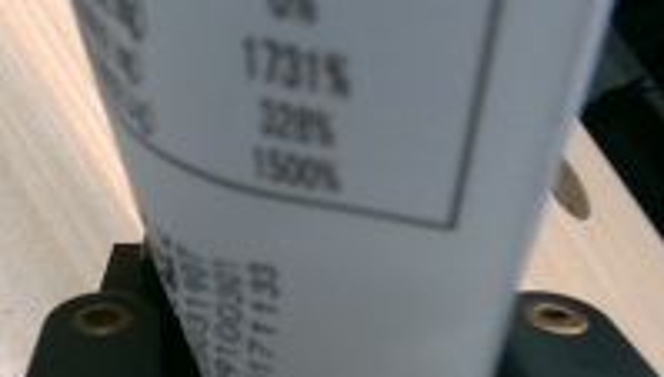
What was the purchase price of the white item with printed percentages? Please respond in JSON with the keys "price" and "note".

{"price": null, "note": "The purchase price cannot be determined from the photo."}

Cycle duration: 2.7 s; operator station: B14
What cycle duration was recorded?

2.7 s

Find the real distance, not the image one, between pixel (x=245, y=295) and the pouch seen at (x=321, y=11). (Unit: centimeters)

Roughly 2.7 centimetres.

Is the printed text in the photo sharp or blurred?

Blurred

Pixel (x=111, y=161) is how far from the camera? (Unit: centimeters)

Its depth is about 22.2 centimetres.

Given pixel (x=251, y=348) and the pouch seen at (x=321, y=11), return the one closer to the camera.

Pretty sure it's the pouch seen at (x=321, y=11).

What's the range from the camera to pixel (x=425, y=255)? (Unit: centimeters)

Depth: 5.4 centimetres.

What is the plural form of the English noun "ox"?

Oxen

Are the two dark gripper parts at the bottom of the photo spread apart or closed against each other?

Spread apart

